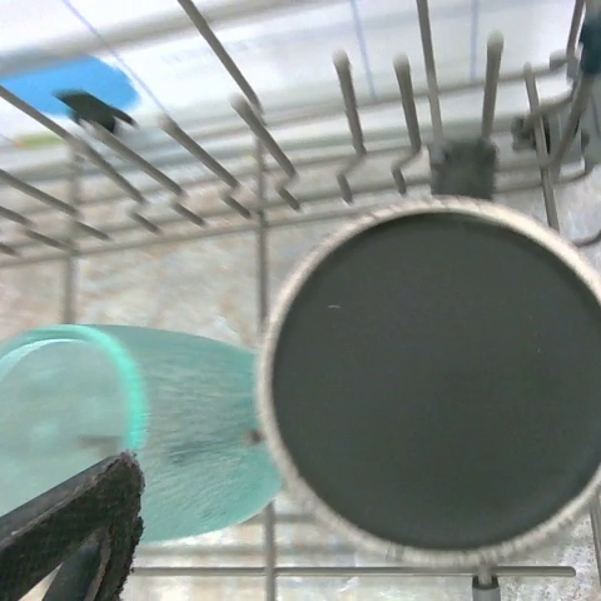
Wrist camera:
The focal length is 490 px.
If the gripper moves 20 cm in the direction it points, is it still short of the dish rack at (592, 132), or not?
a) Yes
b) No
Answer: b
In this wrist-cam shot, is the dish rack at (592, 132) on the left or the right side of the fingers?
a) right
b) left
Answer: a
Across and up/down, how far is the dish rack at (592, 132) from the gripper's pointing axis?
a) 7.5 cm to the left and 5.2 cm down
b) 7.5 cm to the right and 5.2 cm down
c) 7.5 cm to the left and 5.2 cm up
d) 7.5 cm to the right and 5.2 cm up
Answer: d
